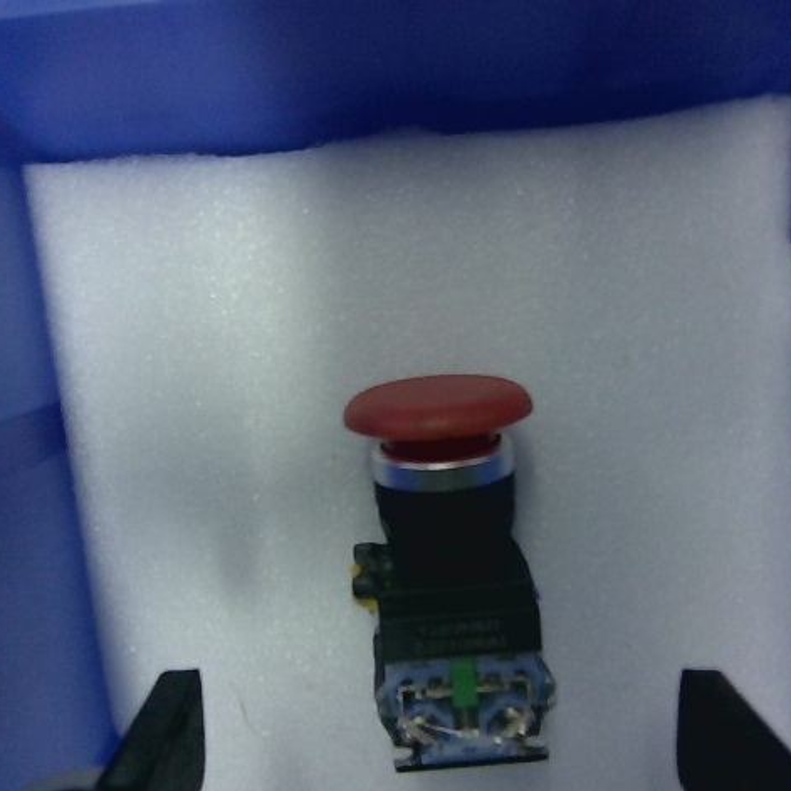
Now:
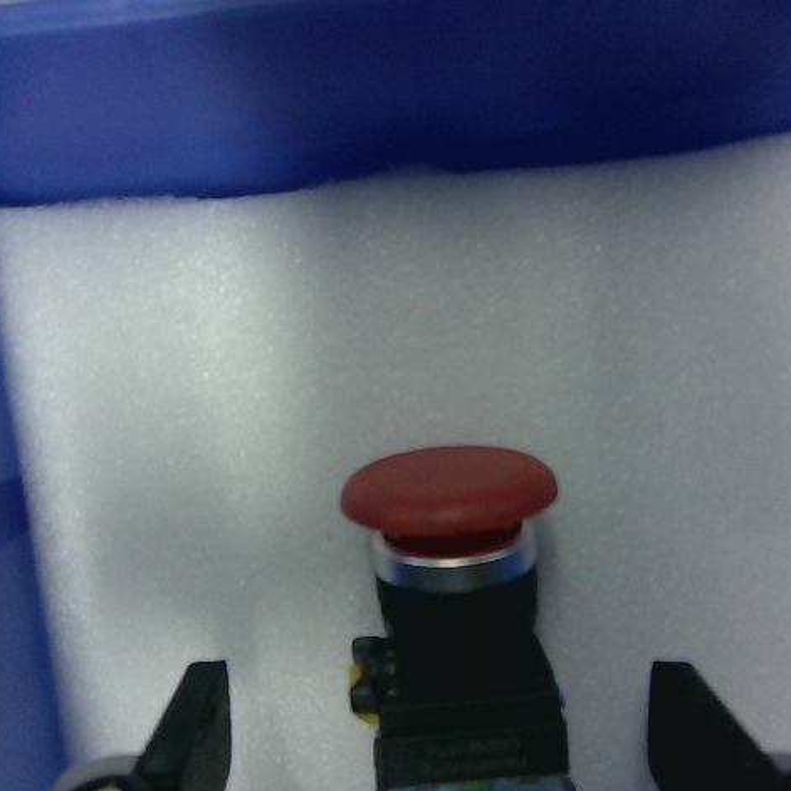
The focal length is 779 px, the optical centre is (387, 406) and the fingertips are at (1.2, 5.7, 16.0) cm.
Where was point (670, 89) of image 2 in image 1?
[632, 60]
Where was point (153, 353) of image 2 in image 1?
[178, 293]
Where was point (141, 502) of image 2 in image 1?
[167, 425]
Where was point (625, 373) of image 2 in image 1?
[595, 312]
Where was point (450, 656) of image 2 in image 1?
[439, 551]
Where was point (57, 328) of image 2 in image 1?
[93, 270]
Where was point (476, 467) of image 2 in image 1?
[461, 388]
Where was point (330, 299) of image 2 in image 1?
[334, 246]
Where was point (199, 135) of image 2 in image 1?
[219, 99]
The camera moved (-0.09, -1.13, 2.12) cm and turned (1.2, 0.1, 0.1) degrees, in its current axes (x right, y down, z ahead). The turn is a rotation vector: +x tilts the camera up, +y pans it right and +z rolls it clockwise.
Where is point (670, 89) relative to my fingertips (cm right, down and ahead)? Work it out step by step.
Same point in image 1: (632, 60)
Lens distortion: small
With the camera's turn undone = (632, 60) rotated by (-1.2, -0.1, -0.1) degrees = (628, 79)
Parallax in x = 628 - 670 = -42 px
Pixels from centre = 628 - 387 = 241 px
Depth = (focal length × move right - pixels from centre × move ahead) / parallax = (779 × (-0.09) - 241 × 2.12) / (-42) = (-70.11 - 510.92) / (-42) = -581.03 / (-42) = 13.8 cm
Right of the camera = (x - centre x) × depth / focal length = (670 - 387) × 13.8 / 779 = 5.0 cm
Down from the camera = (y - centre y) × depth / focal length = (89 - 406) × 13.8 / 779 = -5.6 cm
From the fingertips = (right, down, depth) - fingertips = (5.0, -5.6, 13.8) - (1.2, 5.7, 16.0) = (3.8, -11.3, -2.2) cm
If I closed now, would that point be between the fingertips? no
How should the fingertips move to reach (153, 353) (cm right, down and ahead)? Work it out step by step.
Same point in image 1: (178, 293)
Lens distortion: small
With the camera's turn undone = (178, 293) rotated by (-1.2, -0.1, -0.1) degrees = (177, 310)
Parallax in y = 310 - 353 = -43 px
Pixels from centre = 310 - 406 = -96 px
Depth = (focal length × move down - pixels from centre × move ahead) / parallax = (779 × (-1.13) - (-96) × 2.12) / (-43) = (-880.27 - (-203.52)) / (-43) = -676.75 / (-43) = 15.7 cm
Right of the camera = (x - centre x) × depth / focal length = (153 - 387) × 15.7 / 779 = -4.7 cm
Down from the camera = (y - centre y) × depth / focal length = (353 - 406) × 15.7 / 779 = -1.1 cm
From the fingertips = (right, down, depth) - fingertips = (-4.7, -1.1, 15.7) - (1.2, 5.7, 16.0) = (-5.9, -6.8, -0.3) cm
If I closed now, would that point be between the fingertips? no
